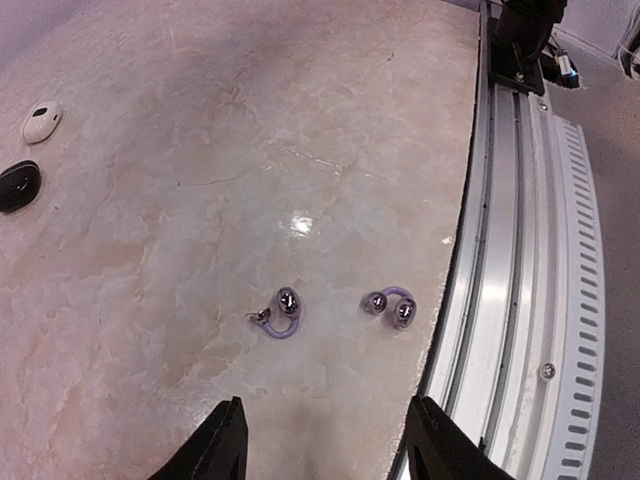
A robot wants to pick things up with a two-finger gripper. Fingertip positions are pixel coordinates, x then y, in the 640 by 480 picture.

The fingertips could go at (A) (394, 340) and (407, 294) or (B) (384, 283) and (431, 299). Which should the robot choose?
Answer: A

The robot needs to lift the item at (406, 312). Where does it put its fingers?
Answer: [[380, 310], [423, 321]]

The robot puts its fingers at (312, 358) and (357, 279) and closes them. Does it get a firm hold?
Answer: No

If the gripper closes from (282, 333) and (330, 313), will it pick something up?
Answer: No

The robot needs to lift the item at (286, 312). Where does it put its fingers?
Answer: [[263, 318], [316, 294]]

